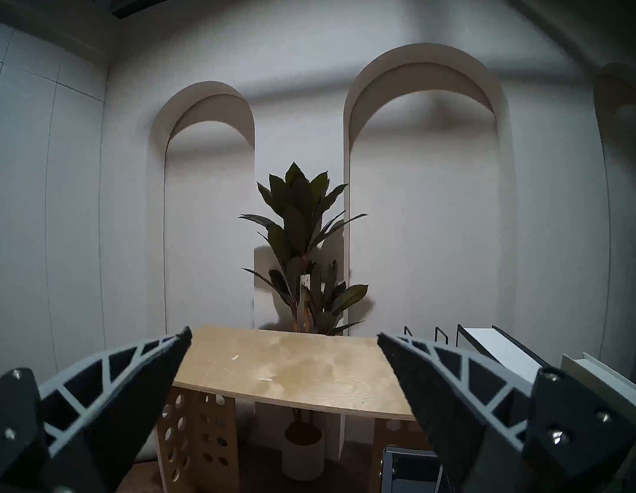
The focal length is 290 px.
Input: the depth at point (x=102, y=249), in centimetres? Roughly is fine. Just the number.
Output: 179
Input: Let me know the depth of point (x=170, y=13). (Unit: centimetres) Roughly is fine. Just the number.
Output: 171
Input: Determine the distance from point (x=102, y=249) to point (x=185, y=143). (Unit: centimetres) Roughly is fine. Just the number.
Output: 95
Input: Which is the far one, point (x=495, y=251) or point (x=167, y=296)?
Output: point (x=167, y=296)
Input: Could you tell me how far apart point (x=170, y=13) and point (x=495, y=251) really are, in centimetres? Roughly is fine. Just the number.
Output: 261
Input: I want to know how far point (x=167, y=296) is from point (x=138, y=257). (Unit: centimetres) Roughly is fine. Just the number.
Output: 37
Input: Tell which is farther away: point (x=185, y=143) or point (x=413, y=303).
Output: point (x=185, y=143)
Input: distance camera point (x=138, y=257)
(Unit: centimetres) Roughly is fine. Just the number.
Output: 174
